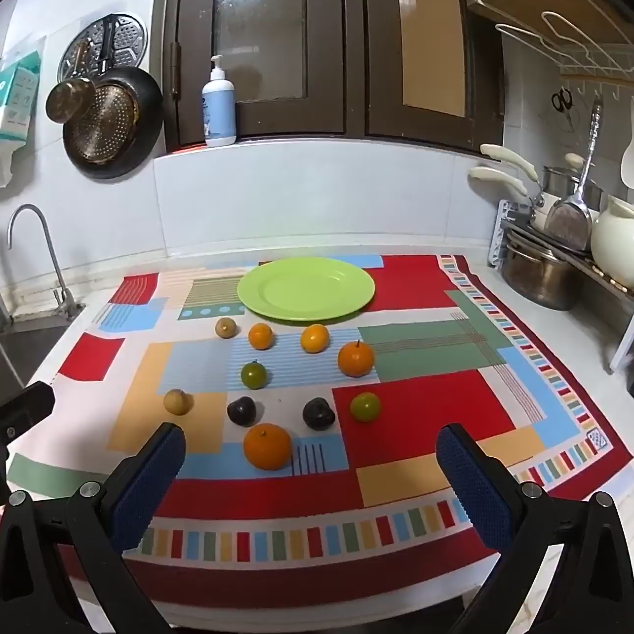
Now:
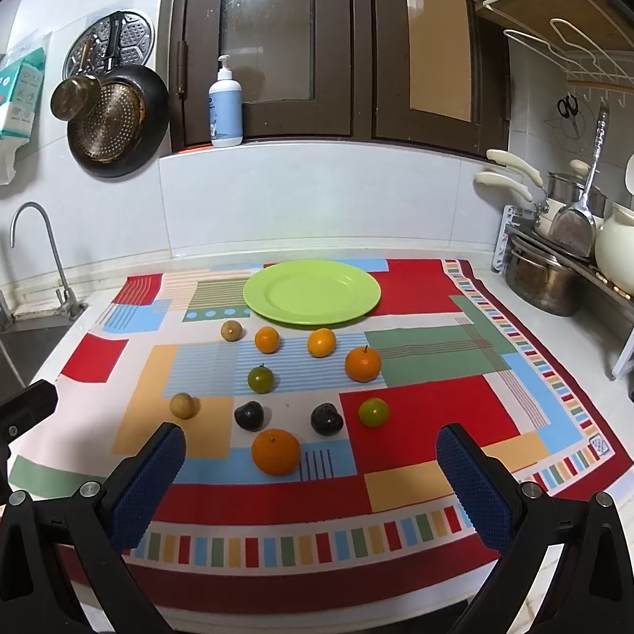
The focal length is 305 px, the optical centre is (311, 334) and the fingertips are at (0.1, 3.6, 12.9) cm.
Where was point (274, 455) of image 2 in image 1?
[265, 449]
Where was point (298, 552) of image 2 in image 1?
[290, 546]
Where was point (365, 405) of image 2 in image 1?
[357, 400]
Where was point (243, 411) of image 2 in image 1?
[235, 406]
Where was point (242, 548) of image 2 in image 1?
[234, 542]
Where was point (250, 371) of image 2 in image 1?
[243, 367]
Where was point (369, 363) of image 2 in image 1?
[360, 358]
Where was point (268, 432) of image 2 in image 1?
[259, 427]
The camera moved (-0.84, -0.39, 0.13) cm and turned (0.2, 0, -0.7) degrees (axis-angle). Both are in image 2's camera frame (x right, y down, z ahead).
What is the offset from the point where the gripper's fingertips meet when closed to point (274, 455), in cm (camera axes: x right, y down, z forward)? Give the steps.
Match in image 1: (265, 449)
Lens distortion: too large to triangulate
Estimated depth ~ 22.6 cm
Right of the camera ~ -2.9 cm
Down from the camera ~ 9.5 cm
From the fingertips = (right, down, depth) - fingertips = (-2.9, 9.5, 22.6) - (0.1, 3.6, 12.9) = (-3.0, 5.9, 9.7) cm
Between the fingers? no
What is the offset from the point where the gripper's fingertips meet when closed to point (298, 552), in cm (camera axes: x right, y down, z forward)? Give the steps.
Match in image 1: (290, 546)
Lens distortion: too large to triangulate
Estimated depth ~ 18.3 cm
Right of the camera ~ -0.9 cm
Down from the camera ~ 16.1 cm
From the fingertips = (right, down, depth) - fingertips = (-0.9, 16.1, 18.3) - (0.1, 3.6, 12.9) = (-1.0, 12.5, 5.4) cm
Between the fingers? no
